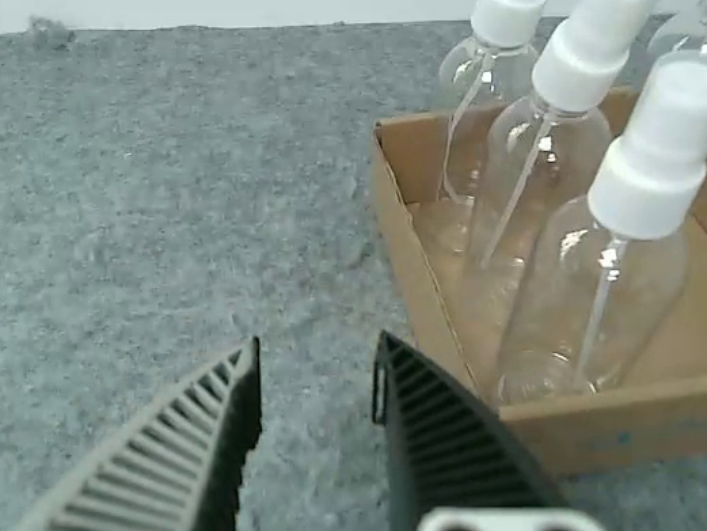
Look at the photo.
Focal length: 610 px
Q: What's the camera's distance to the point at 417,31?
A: Approximately 440 mm
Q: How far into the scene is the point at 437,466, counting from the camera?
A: Approximately 89 mm
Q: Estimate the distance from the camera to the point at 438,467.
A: Approximately 88 mm
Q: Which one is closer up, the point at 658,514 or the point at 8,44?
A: The point at 658,514
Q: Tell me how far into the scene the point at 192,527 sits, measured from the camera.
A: Approximately 80 mm
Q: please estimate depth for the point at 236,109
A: Approximately 384 mm
